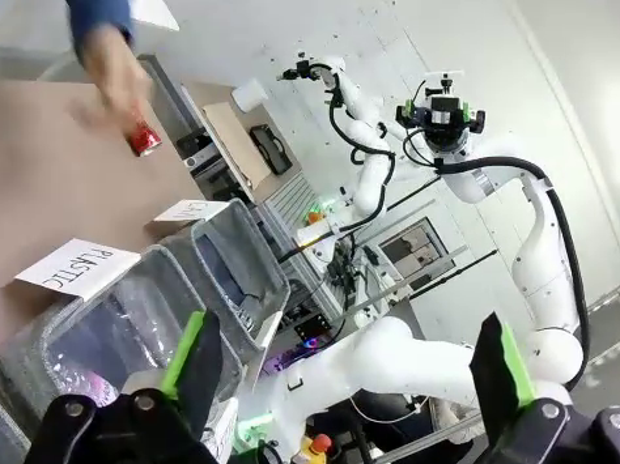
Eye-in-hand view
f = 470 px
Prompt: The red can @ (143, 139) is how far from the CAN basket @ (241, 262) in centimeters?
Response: I get 31.5 cm.

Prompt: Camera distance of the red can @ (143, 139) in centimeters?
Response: Approximately 84.2 cm.

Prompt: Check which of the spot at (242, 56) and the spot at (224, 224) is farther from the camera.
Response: The spot at (242, 56) is the more distant one.

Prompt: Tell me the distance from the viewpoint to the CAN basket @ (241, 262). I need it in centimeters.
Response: Estimated at 96.1 cm.

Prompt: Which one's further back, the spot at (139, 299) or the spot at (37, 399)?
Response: The spot at (139, 299) is further away.

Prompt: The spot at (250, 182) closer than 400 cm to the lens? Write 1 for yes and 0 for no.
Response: 1

